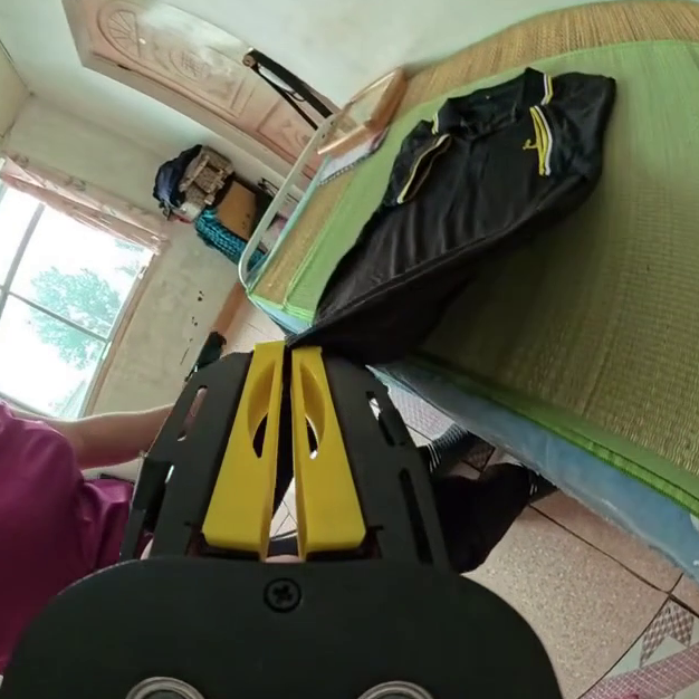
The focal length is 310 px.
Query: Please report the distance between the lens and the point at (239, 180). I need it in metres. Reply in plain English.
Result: Seen from the camera, the point at (239, 180) lies at a depth of 2.57 m.
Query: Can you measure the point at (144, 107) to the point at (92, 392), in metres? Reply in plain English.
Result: The segment joining the point at (144, 107) and the point at (92, 392) has a length of 3.16 m.
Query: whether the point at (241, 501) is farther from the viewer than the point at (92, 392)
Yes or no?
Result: No
